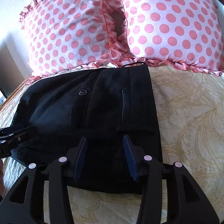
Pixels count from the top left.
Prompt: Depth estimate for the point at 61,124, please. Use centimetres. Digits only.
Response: 15.0

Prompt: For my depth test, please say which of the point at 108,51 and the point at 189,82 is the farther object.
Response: point at 108,51

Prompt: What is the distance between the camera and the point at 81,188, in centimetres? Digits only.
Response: 10.6

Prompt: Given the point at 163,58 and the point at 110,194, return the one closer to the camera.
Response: point at 110,194

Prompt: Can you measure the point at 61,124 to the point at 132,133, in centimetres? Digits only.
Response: 10.6

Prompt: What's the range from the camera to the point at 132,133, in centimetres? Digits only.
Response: 11.3

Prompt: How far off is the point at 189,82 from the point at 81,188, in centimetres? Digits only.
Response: 30.3

